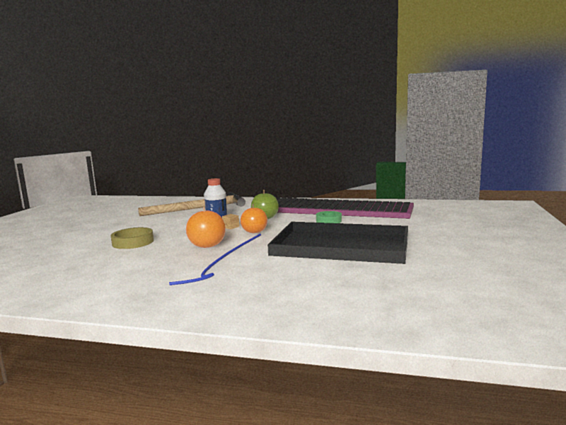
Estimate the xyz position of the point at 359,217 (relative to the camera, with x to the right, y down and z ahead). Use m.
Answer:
(0.198, 0.012, 1.169)

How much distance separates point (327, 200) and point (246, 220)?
34.8cm

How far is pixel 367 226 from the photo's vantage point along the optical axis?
1005 mm

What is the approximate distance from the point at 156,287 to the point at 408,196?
1891 mm

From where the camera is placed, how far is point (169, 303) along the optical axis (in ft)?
2.304

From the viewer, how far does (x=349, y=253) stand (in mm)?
852

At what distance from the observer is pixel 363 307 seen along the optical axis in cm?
66.1

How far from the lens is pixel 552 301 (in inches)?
25.81

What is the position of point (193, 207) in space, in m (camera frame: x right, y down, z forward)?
(-0.264, -0.014, 1.327)

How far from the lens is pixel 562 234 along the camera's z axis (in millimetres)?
961

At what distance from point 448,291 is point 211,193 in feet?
2.055

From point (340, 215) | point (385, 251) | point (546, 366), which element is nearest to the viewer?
point (546, 366)

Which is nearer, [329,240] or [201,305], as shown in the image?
[201,305]

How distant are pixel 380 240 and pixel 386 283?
22.7cm

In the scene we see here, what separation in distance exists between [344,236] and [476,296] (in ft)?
1.187

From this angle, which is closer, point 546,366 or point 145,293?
point 546,366

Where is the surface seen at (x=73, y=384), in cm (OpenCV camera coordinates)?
(-86.6, 71.1, 185.8)

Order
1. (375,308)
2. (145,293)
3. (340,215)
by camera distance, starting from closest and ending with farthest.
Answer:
(375,308), (145,293), (340,215)

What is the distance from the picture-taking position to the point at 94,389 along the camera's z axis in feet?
5.983

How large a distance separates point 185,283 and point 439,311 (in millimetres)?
414

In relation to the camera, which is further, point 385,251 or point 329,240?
point 329,240

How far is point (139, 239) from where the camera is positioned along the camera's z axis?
98.8 cm

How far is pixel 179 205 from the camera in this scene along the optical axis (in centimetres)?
130.6
